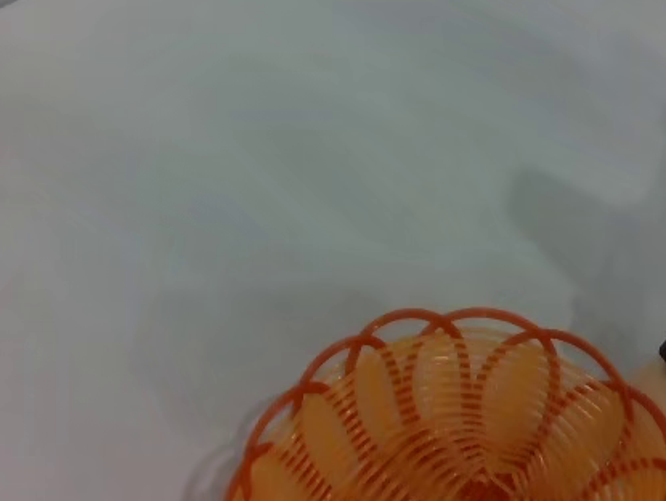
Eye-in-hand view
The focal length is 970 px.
> From the camera, how far is the yellow basket at x=462, y=480?
The camera is separated from the yellow basket at x=462, y=480 by 34.2 cm.
> What's the distance between the surface at x=238, y=209 and the yellow basket at x=462, y=480?
The Euclidean distance from the surface at x=238, y=209 to the yellow basket at x=462, y=480 measures 15.1 cm.
> Please compare the surface at x=334, y=47 and the surface at x=178, y=301 and say which is nearer to the camera.
Depth-wise, of the surface at x=334, y=47 and the surface at x=178, y=301, the nearer is the surface at x=178, y=301.
> Of the surface at x=376, y=371 and the surface at x=238, y=209, which sits deeper in the scene?
Out of the surface at x=376, y=371 and the surface at x=238, y=209, the one further from the camera is the surface at x=238, y=209.
> Is the surface at x=313, y=468 more than 10 cm from where the picture was taken? Answer yes or no.
Yes
> What depth does the camera see the surface at x=506, y=171 at?
From where the picture was taken, the surface at x=506, y=171 is about 48.9 cm away.
> Camera-to-surface at x=495, y=101 range?
The range from the camera to the surface at x=495, y=101 is 52.6 cm.
